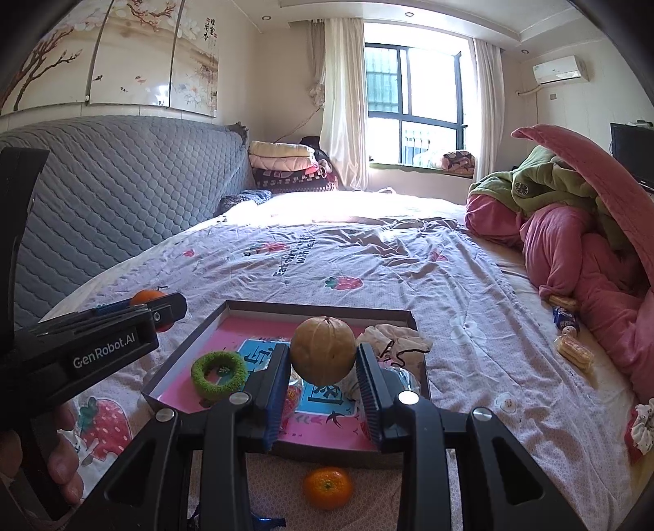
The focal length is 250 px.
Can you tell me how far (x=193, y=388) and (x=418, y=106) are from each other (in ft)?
12.550

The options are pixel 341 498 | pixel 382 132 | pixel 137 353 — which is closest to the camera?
pixel 137 353

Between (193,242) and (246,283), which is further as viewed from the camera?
(193,242)

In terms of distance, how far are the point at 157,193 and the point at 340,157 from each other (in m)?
1.990

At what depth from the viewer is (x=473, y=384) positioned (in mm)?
247

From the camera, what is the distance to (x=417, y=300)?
43.5 cm

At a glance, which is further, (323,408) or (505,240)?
(505,240)

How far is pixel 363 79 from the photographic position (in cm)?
193.7

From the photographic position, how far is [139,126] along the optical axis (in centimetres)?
66.1

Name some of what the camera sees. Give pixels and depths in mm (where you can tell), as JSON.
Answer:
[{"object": "bedspread", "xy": [462, 294], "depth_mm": 442}, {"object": "tan round fruit", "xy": [323, 351], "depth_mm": 109}, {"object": "loose orange", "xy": [327, 487], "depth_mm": 144}, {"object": "green ring", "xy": [220, 371]}, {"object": "grey headboard", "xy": [123, 192], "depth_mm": 631}, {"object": "tray", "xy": [310, 311]}]

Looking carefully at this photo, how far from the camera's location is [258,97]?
2.137m

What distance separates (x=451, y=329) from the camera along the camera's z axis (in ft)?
1.148

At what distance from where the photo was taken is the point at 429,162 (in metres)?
2.751

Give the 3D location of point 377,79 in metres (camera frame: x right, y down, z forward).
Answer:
(0.729, -2.871, 2.551)

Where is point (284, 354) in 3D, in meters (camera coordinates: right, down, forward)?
(-0.017, 0.030, 0.106)

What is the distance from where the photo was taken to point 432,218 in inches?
35.35

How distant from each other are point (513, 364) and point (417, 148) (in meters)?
3.517

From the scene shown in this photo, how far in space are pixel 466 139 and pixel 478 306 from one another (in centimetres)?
338.5
